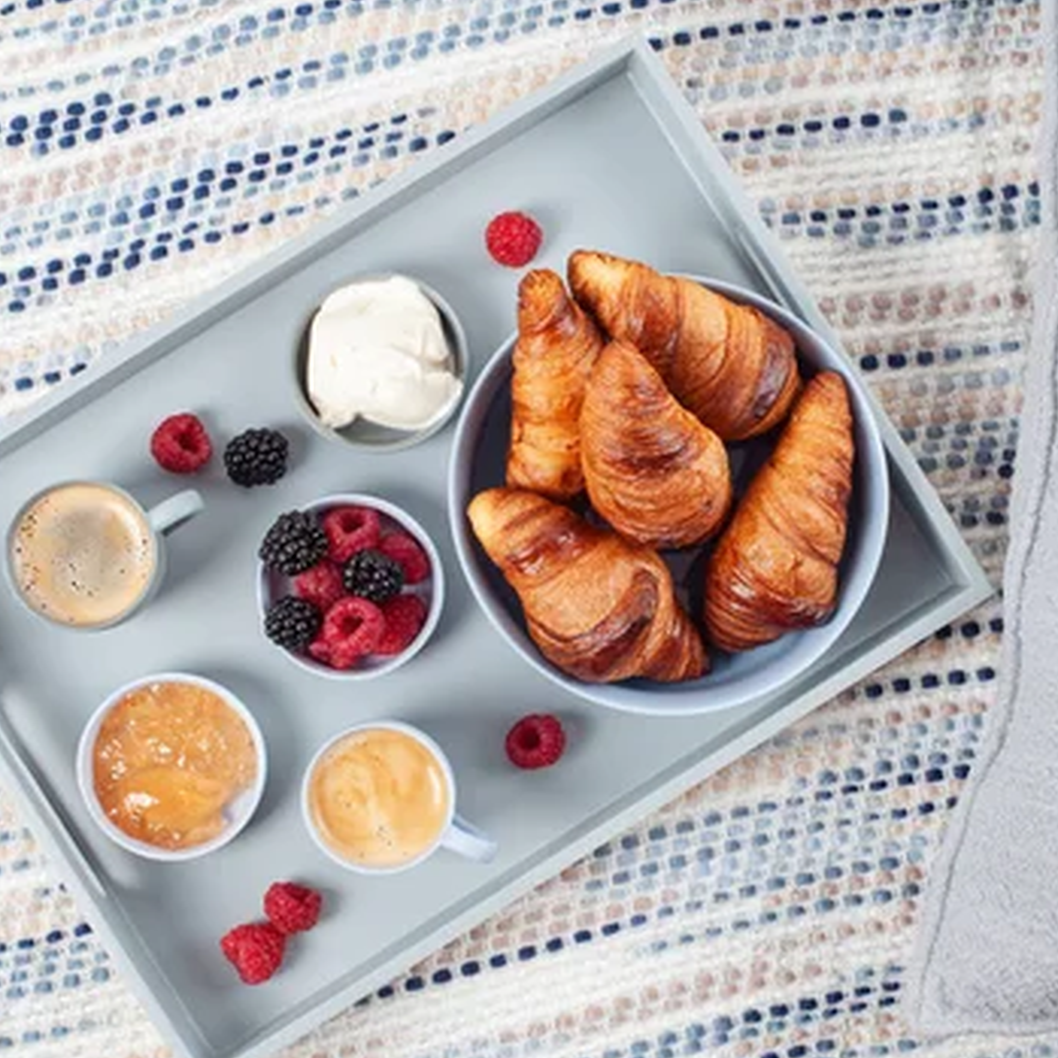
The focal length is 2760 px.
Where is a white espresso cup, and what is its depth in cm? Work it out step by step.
Location: (92, 553)
Endpoints: (10, 580), (201, 507)
Size in the image = sqrt((201 - 10)^2 + (580 - 507)^2) = 204 px
Physical size ≈ 8.6 cm
Distance from the camera = focal length * physical size / size in the image = 2760 * 8.6 / 204 = 116.4 cm
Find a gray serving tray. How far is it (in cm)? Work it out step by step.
Location: (207, 592)
Endpoints: (62, 874), (735, 183)
Size in the image = sqrt((735 - 62)^2 + (874 - 183)^2) = 965 px
Physical size ≈ 41.3 cm
Distance from the camera = focal length * physical size / size in the image = 2760 * 41.3 / 965 = 118.1 cm
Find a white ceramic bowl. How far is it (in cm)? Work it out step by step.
Location: (744, 462)
Endpoints: (453, 529), (883, 544)
Size in the image = sqrt((883 - 453)^2 + (544 - 529)^2) = 430 px
Physical size ≈ 17.6 cm
Distance from the camera = focal length * physical size / size in the image = 2760 * 17.6 / 430 = 113.0 cm
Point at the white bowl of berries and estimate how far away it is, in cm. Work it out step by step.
Location: (350, 586)
Endpoints: (259, 559), (441, 610)
Size in the image = sqrt((441 - 259)^2 + (610 - 559)^2) = 189 px
Physical size ≈ 7.8 cm
Distance from the camera = focal length * physical size / size in the image = 2760 * 7.8 / 189 = 113.9 cm
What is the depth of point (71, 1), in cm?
124.8
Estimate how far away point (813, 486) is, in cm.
108.8
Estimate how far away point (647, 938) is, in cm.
122.2
